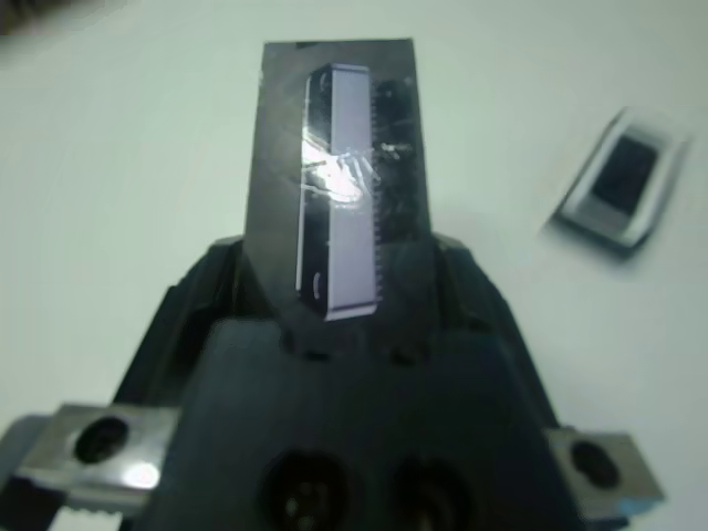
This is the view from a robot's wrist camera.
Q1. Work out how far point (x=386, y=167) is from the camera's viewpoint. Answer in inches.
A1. 4

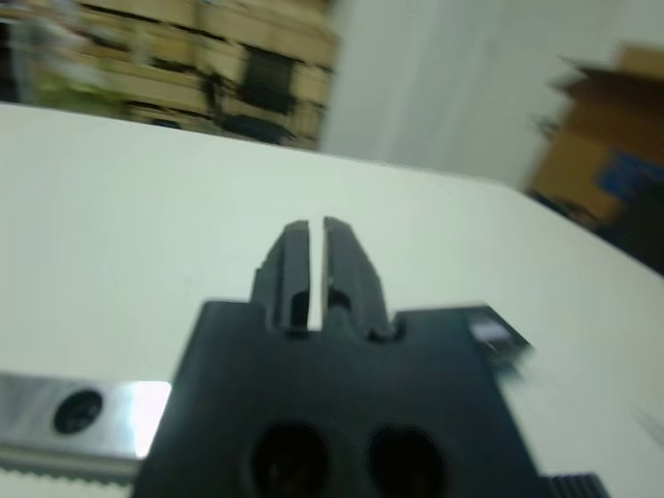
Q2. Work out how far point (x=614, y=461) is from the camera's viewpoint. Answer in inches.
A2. 8

